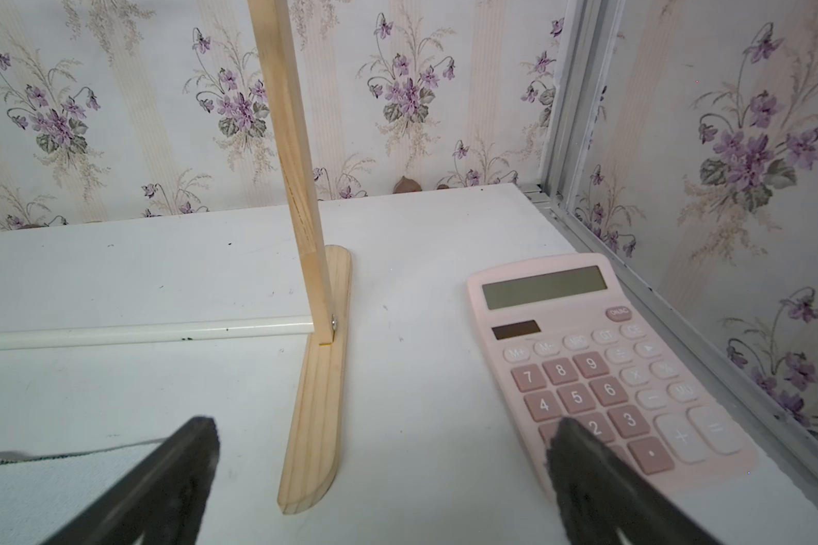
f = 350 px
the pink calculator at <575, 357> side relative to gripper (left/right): right
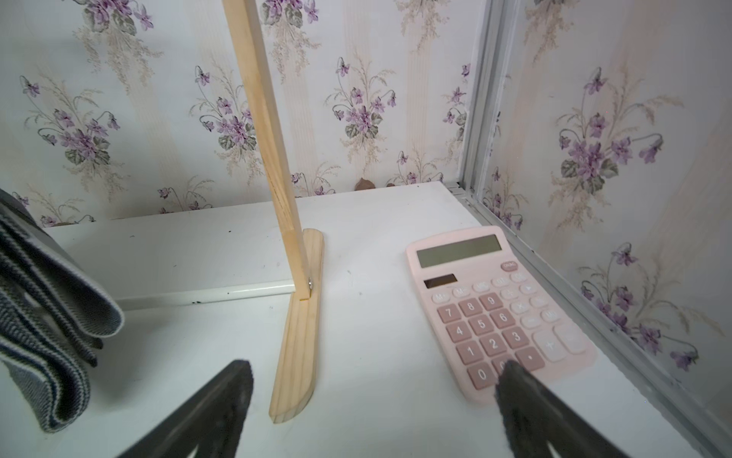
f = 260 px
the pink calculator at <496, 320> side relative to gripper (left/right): right
